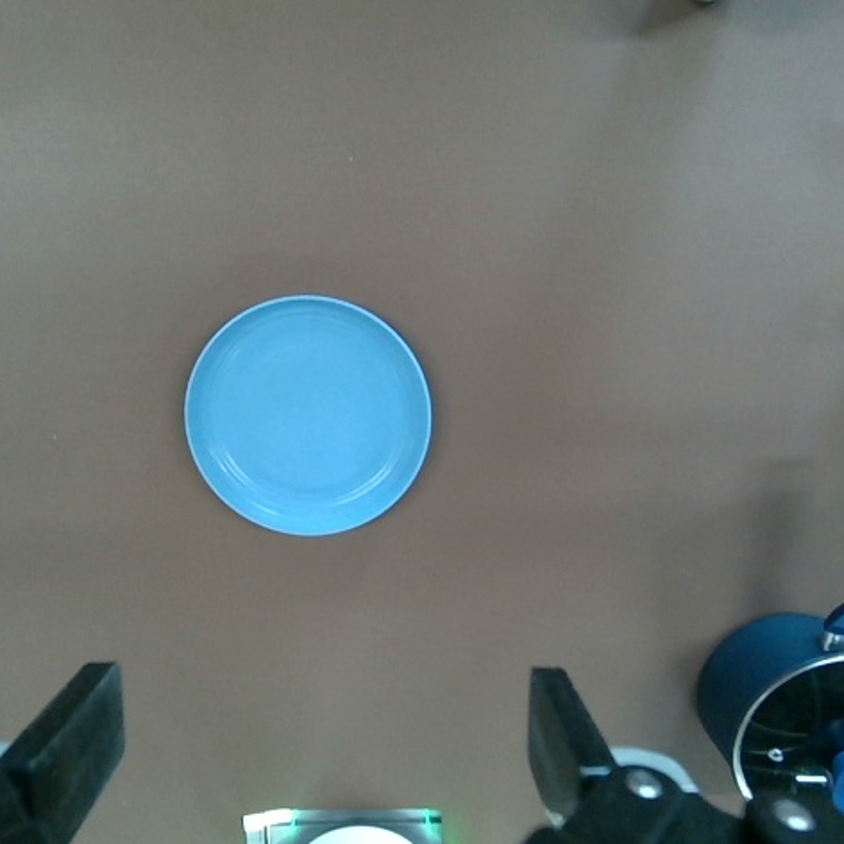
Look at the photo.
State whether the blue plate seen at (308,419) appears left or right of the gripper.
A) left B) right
A
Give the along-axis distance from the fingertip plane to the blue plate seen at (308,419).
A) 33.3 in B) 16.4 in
B
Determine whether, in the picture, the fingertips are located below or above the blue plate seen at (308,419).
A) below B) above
A
